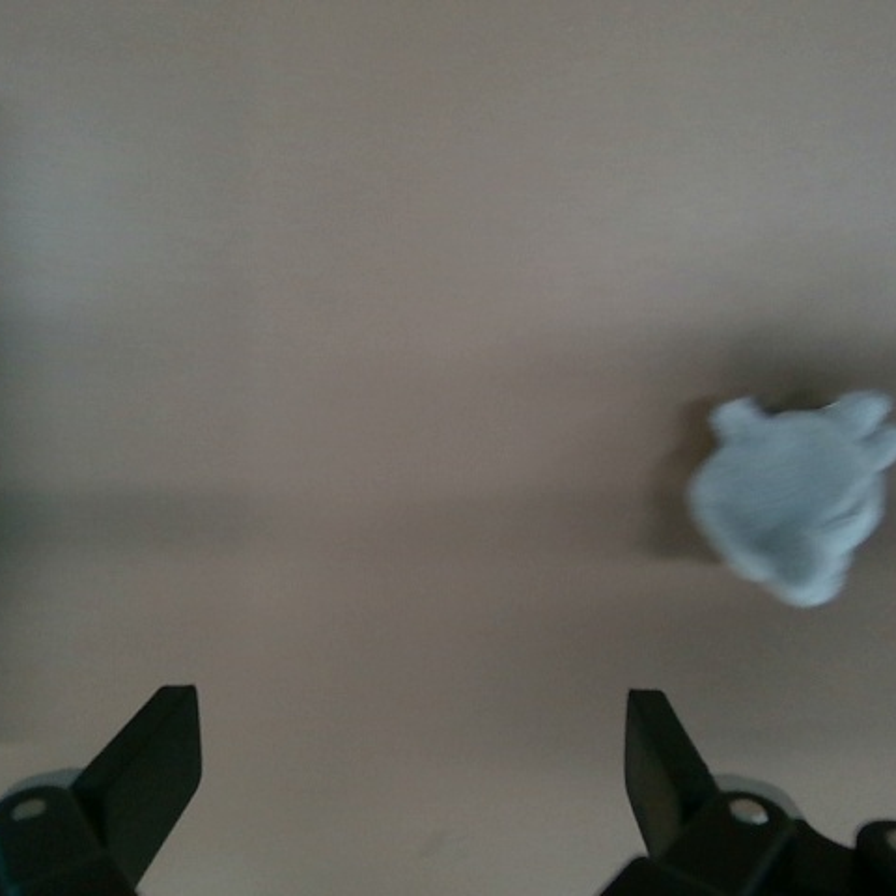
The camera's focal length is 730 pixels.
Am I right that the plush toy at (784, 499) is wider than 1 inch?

Yes

